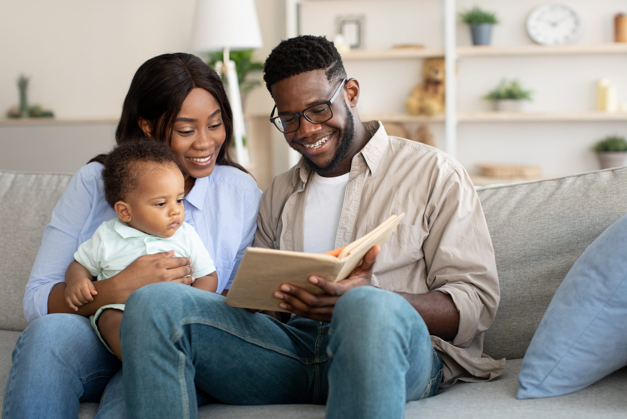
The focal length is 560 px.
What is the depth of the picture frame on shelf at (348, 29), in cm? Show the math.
Endpoints: (351, 15), (351, 48)
Actual size ≈ 25.8 cm
Apparent size = 48 − 15 = 33 px
Depth = focal length × actual size ÷ apparent size = 560 × 25.8 ÷ 33 = 437.8 cm
